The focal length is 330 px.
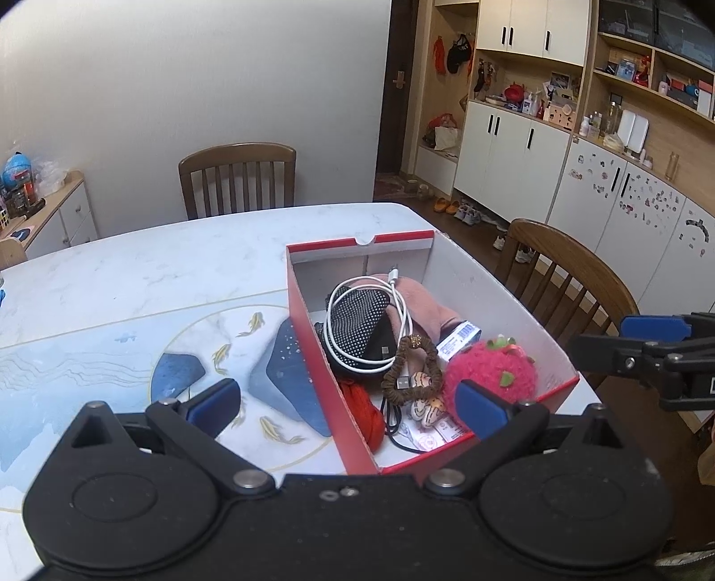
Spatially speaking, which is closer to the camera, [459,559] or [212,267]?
[459,559]

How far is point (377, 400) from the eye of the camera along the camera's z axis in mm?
337

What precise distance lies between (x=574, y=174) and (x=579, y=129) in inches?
11.28

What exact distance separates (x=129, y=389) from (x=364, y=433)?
0.27 meters

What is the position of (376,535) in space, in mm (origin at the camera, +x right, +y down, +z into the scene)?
(3, 38, 46)

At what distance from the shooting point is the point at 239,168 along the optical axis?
3.652 feet

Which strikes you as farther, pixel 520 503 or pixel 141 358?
pixel 141 358

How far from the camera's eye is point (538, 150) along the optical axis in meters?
1.62

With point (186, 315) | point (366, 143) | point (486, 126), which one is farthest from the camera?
point (486, 126)

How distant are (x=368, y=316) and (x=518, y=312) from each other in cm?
16.3

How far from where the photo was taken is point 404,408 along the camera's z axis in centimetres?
32.7

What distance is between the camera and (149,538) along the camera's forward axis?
0.120 feet

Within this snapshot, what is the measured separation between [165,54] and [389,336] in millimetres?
1204

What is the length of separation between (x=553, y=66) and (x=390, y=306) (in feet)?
7.25

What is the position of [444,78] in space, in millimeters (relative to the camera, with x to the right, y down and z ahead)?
(759, -1947, 2277)

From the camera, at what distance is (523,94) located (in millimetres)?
1779

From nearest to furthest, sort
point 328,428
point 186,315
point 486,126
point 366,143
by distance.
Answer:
point 328,428 → point 186,315 → point 366,143 → point 486,126

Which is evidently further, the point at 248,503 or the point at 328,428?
the point at 328,428

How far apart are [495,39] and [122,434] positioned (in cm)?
256.2

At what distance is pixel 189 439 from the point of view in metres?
0.07

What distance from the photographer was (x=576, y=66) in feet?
3.88

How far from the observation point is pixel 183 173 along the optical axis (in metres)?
0.99

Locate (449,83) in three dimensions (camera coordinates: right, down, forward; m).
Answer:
(0.790, -1.883, 2.257)
